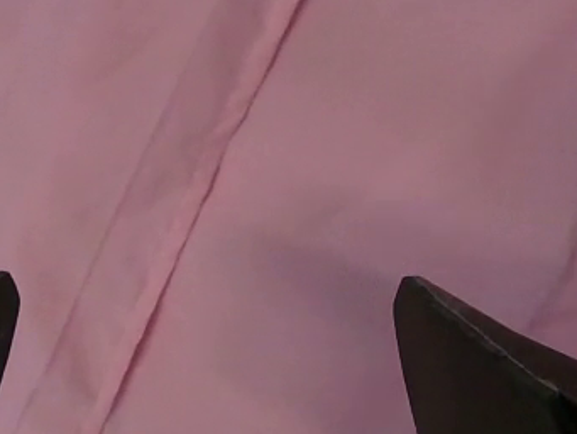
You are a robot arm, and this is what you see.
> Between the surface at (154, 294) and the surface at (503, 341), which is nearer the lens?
The surface at (503, 341)
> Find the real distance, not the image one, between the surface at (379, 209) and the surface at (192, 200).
Approximately 70 mm
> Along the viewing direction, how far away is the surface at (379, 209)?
Approximately 243 mm
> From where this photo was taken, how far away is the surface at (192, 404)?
Approximately 266 mm
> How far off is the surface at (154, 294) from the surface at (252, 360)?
Approximately 46 mm
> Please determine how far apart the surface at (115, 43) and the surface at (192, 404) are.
Approximately 145 mm
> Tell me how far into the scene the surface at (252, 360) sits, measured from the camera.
Approximately 259 mm
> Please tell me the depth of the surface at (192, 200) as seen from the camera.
Approximately 252 mm
